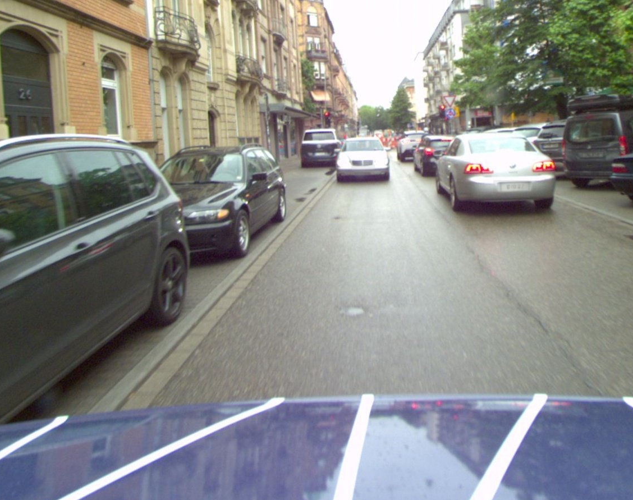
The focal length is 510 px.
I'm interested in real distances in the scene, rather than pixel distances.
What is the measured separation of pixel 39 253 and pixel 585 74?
29418 millimetres

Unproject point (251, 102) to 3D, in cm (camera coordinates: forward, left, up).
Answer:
(2390, 305, 698)

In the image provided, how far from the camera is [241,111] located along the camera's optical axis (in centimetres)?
2253

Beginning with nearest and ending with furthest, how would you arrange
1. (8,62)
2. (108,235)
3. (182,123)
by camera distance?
(108,235)
(8,62)
(182,123)

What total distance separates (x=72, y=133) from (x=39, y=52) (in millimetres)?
1597

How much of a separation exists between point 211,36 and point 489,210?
1359 centimetres

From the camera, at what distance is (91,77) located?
10.6 metres

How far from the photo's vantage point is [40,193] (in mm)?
3195

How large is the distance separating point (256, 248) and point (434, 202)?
5.40 meters

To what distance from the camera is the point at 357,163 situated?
1624 centimetres

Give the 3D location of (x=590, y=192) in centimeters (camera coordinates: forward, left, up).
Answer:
(1162, -658, 132)

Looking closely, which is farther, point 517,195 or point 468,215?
point 468,215

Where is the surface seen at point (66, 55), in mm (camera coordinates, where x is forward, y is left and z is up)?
(9792, 4776, 3742)

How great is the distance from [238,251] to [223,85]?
14.5 metres

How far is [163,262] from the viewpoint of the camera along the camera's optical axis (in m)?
4.48

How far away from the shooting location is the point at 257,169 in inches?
328

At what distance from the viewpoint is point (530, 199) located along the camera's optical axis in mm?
8361

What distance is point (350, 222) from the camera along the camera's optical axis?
32.5ft

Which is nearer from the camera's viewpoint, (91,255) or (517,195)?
(91,255)

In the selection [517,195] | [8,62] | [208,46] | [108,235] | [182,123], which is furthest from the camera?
[208,46]

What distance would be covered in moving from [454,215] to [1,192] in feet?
25.6

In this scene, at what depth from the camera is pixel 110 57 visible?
11.4 metres

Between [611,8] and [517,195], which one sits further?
[611,8]
